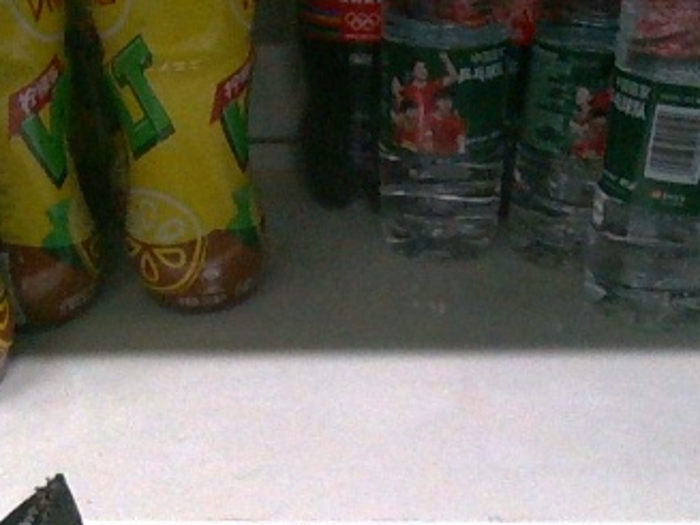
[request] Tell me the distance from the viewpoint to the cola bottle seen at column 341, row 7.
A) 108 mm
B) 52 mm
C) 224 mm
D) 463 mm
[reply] D)
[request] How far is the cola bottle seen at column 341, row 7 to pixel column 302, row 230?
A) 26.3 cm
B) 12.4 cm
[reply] B)
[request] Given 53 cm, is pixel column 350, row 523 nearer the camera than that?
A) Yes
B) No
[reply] A)
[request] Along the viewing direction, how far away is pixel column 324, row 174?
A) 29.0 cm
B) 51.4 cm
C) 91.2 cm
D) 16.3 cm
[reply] B)
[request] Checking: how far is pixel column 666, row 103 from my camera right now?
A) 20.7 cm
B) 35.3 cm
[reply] B)
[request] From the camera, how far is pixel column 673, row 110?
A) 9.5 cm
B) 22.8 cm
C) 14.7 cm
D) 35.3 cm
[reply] D)
